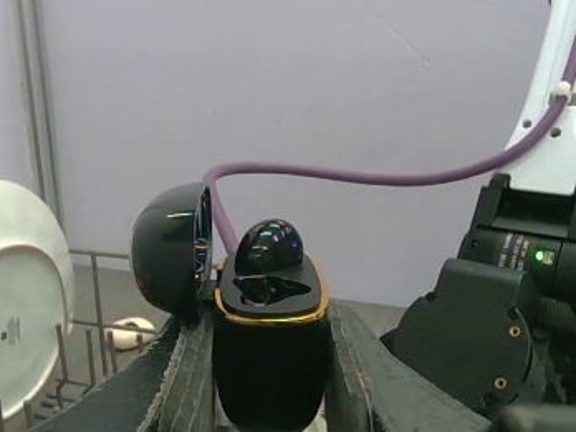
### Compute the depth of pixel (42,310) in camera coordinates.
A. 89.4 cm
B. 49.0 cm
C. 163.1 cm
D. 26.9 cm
B

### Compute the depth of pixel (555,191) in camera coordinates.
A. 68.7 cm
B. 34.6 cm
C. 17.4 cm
B

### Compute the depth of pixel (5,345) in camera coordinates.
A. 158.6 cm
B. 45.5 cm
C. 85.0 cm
B

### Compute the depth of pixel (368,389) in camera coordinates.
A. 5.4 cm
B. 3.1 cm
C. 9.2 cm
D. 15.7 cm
C

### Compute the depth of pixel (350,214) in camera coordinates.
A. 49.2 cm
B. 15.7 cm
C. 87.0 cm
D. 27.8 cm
C

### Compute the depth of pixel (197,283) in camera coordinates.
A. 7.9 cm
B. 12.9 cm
B

